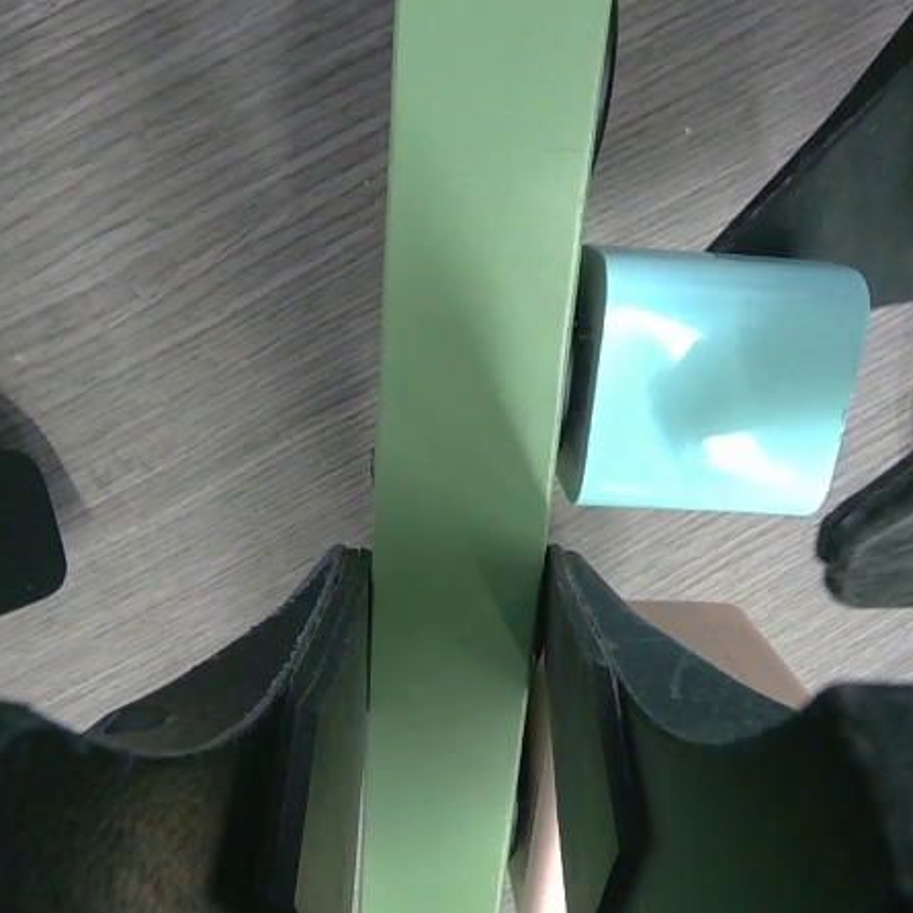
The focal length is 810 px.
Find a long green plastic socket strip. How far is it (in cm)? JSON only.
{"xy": [498, 44], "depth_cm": 10.2}
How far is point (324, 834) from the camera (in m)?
0.092
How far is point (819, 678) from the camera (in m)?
0.290
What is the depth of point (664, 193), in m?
0.207
